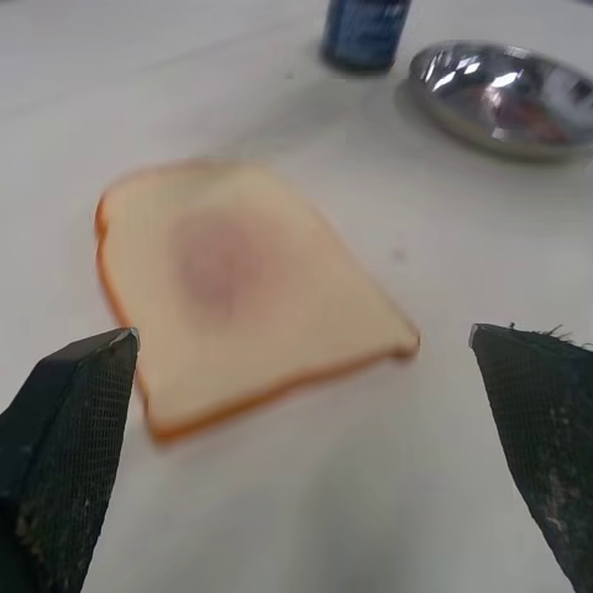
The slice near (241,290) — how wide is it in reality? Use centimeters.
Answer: 10.8 cm
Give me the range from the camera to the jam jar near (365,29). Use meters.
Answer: 0.331 m
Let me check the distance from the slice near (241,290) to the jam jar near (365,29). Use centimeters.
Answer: 23.8 cm
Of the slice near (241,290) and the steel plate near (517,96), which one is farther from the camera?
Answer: The steel plate
